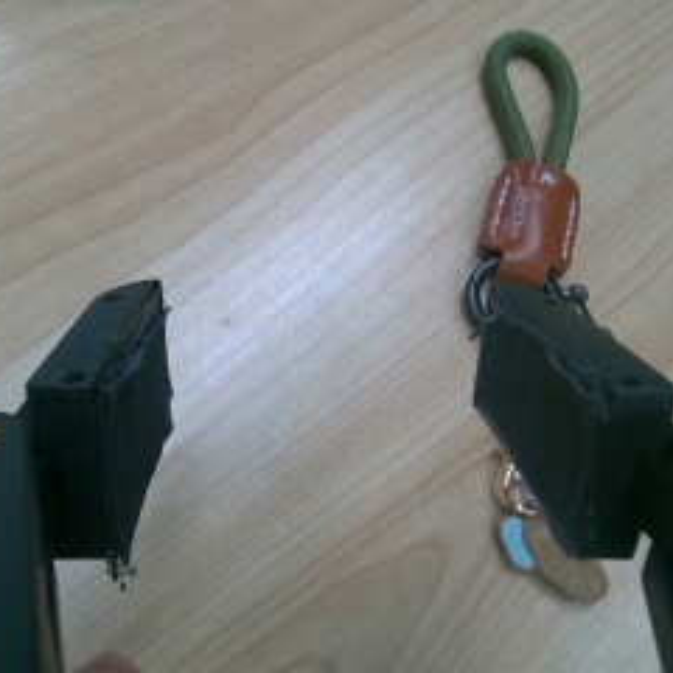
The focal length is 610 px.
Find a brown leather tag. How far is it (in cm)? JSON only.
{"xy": [531, 217], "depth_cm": 17.2}
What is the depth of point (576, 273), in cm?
18.1
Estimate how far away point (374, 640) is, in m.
0.13
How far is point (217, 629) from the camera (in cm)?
13.0
